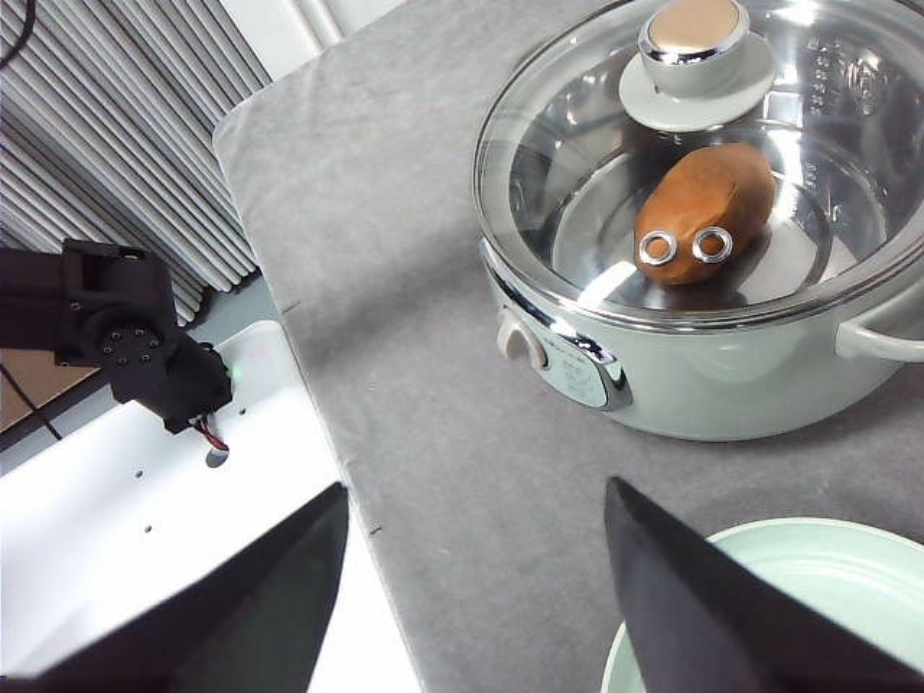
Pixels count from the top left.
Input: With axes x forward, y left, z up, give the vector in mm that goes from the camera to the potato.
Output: 350, -131, 84
